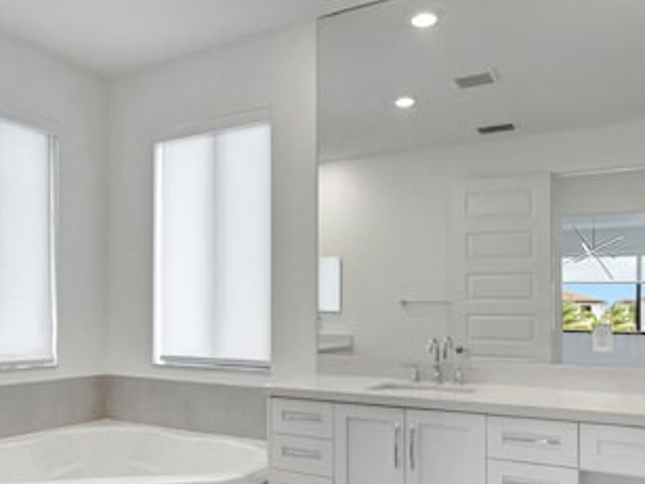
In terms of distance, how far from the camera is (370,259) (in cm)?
319

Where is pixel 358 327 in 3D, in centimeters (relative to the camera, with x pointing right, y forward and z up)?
(17, 317, -44)

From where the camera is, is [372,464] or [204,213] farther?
[204,213]

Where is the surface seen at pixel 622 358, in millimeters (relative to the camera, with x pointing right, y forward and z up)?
(1235, 2681, -497)

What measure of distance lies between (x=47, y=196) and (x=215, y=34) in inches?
52.6

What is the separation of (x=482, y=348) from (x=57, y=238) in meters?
2.44

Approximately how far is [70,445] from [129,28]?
227cm

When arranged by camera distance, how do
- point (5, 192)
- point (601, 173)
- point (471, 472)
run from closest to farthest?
point (471, 472) → point (601, 173) → point (5, 192)

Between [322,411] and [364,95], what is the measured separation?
5.30ft

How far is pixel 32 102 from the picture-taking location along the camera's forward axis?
11.4 ft

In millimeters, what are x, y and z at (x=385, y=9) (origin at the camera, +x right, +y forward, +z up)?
(289, 3239, 1116)

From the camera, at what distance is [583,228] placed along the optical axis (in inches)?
111

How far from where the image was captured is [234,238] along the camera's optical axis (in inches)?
141

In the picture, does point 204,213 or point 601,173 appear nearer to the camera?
point 601,173

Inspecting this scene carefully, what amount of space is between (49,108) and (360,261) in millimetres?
2020

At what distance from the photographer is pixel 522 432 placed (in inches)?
91.2

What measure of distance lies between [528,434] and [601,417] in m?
0.26

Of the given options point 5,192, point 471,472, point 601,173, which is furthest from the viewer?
point 5,192

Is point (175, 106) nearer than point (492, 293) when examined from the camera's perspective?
No

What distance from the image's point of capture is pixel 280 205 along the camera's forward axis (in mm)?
3432

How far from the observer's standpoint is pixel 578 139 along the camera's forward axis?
2.89m

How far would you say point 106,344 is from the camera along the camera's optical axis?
3.78 m

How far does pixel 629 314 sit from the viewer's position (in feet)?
8.81
